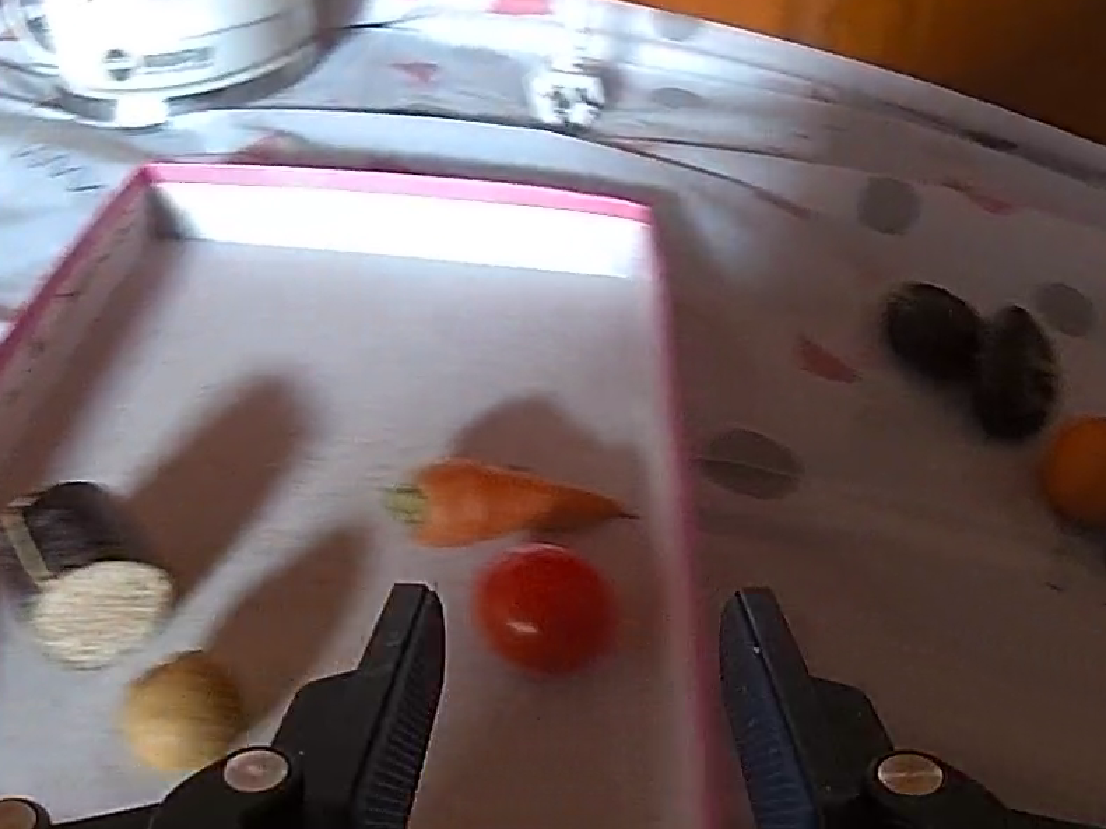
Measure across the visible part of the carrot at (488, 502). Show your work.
Actual span ≈ 6.0 cm
Edge pixels: (383, 502), (617, 502)
Span in the image = 617 - 383 = 234 px
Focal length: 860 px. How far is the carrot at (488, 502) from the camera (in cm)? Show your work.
Depth = focal length × actual span / span in the image = 860 × 6.0 / 234 = 22.1 cm
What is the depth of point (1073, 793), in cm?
17.8
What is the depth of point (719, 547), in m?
0.225
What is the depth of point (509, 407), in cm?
25.1
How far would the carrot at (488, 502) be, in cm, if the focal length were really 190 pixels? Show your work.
Depth = focal length × actual span / span in the image = 190 × 6.0 / 234 = 4.9 cm
